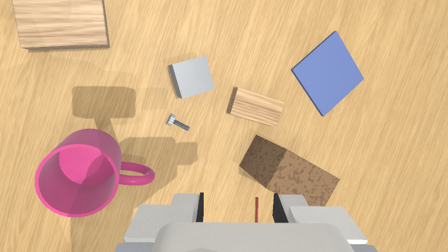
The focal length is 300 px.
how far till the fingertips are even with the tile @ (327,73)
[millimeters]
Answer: 284 millimeters in the pointing direction.
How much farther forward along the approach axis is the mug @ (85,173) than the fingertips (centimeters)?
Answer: 18.5 centimeters.
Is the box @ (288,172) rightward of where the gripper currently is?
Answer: Yes
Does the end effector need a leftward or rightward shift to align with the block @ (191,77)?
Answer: Left for the block @ (191,77).
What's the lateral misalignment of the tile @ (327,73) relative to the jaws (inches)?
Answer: Probably 5.5 inches to the right.
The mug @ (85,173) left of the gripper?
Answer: Yes
